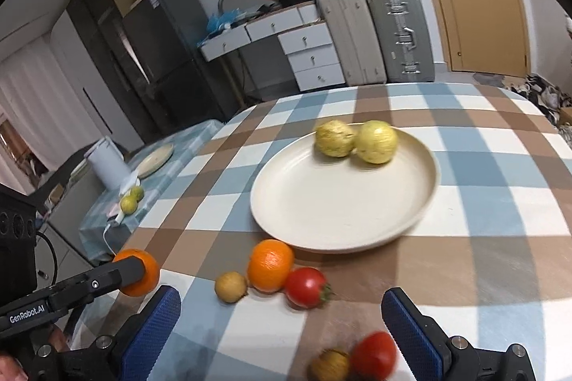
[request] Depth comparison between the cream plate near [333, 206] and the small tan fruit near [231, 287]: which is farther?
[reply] the cream plate
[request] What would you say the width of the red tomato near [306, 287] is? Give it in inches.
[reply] ~1.2 in
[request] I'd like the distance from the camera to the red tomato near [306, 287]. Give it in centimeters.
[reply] ~17.1 cm
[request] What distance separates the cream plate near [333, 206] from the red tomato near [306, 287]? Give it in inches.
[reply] ~4.0 in
